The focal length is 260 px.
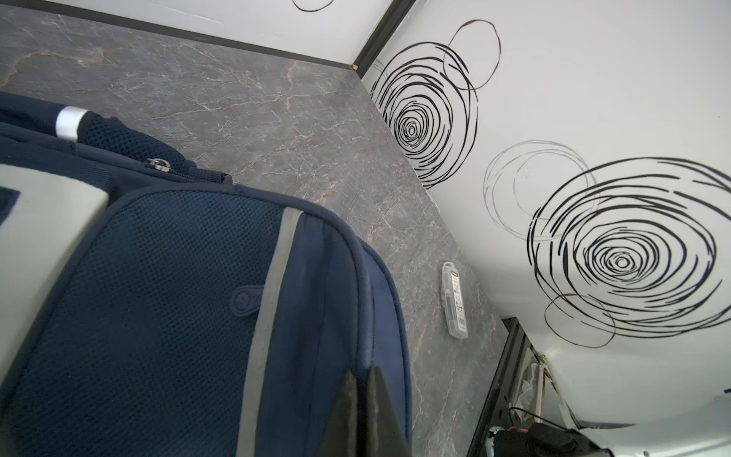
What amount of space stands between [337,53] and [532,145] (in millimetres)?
481

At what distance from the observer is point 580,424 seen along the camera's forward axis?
614 millimetres

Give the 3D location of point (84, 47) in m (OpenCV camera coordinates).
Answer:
(-0.311, -0.195, 0.285)

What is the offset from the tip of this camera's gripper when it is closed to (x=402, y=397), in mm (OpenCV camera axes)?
(23, 34, 46)

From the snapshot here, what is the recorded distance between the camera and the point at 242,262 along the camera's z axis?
0.127 m

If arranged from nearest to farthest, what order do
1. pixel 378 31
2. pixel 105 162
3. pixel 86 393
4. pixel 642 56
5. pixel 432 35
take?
1. pixel 86 393
2. pixel 105 162
3. pixel 642 56
4. pixel 432 35
5. pixel 378 31

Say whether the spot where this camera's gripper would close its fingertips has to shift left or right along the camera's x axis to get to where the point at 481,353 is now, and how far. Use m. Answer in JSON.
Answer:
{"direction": "right", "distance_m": 0.234}

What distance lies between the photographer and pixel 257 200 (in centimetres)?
13.7

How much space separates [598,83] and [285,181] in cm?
54.9

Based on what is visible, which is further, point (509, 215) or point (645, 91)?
point (509, 215)

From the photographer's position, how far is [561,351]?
597mm

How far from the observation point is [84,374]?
4.03 inches

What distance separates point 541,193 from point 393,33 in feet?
1.628

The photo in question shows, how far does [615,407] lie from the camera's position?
562mm

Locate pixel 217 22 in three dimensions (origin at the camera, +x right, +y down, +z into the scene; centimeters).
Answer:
(-23.8, -32.3, 41.8)

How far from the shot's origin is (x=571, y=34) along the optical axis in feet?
1.444

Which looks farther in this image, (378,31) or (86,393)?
(378,31)

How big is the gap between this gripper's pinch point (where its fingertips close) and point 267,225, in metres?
0.082

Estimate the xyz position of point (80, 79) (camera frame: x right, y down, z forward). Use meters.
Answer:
(-0.299, -0.152, 0.270)

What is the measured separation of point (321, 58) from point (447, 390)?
2.217ft

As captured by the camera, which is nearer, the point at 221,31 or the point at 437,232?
the point at 221,31

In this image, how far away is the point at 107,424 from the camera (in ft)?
0.336

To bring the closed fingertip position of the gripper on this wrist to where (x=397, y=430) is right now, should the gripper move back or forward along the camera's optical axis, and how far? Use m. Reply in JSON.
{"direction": "back", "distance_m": 0.030}

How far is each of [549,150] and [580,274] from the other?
0.248 meters

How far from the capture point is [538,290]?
587mm

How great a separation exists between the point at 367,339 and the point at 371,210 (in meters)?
0.391

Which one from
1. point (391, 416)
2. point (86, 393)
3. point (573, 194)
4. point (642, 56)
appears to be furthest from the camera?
point (573, 194)
